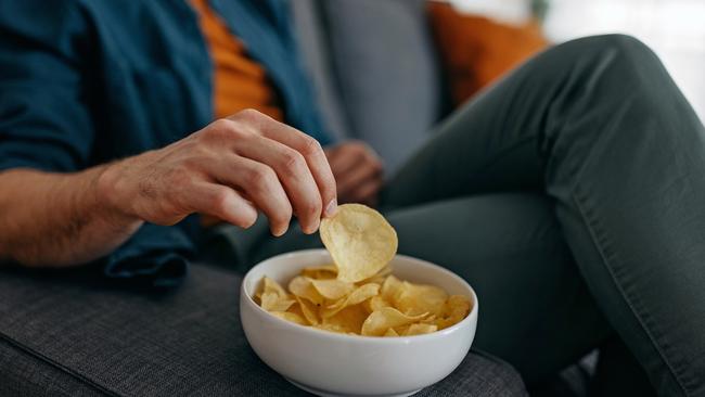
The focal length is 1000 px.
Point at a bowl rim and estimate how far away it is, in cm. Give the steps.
Position in the image: (363, 337)
Opposite edges: (240, 294), (476, 316)
Apparent size = √((476 - 240)² + (316 - 294)²) = 237 px
True size ≈ 15.5 cm
Distance = focal length × true size / apparent size = 1000 × 15.5 / 237 = 65.4 cm
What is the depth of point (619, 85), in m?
0.87
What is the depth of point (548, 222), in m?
0.90
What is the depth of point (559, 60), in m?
0.95
